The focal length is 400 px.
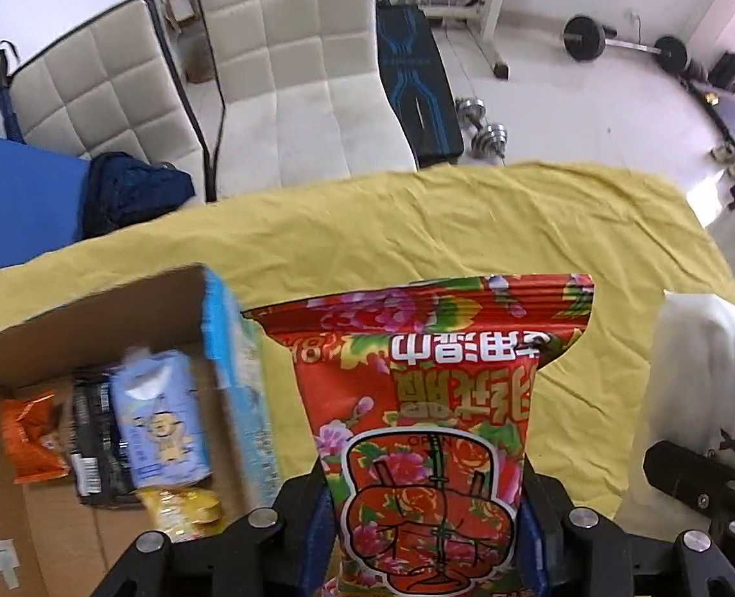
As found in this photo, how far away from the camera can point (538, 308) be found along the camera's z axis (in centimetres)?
7.9

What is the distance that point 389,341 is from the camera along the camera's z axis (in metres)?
0.081

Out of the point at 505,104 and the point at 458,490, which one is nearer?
the point at 458,490

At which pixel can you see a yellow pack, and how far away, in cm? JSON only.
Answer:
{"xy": [183, 507], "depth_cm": 23.6}

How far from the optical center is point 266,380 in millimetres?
316

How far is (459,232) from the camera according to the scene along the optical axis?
1.201ft

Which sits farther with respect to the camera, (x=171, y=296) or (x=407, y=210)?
(x=407, y=210)

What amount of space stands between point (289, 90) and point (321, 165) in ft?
0.960

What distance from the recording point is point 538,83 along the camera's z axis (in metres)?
1.533

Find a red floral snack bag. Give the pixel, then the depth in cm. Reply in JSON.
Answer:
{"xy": [429, 417], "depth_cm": 7.9}

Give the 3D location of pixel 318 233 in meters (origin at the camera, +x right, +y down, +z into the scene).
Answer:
(-0.046, -0.060, 0.357)

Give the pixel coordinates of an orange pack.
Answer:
(28,438)

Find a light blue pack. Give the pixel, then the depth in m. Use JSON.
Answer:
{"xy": [160, 417], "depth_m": 0.265}

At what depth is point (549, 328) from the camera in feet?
0.256

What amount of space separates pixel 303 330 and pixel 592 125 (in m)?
1.851

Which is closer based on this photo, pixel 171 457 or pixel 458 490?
pixel 458 490

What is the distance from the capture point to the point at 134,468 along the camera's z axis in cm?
25.0

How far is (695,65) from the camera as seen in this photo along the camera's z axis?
157.8 cm

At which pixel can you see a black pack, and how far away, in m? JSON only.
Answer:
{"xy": [97, 441], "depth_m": 0.279}

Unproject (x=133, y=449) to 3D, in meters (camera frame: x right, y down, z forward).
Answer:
(-0.190, 0.111, 0.255)

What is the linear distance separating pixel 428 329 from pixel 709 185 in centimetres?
215.8

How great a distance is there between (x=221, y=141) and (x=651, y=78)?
7.945 ft
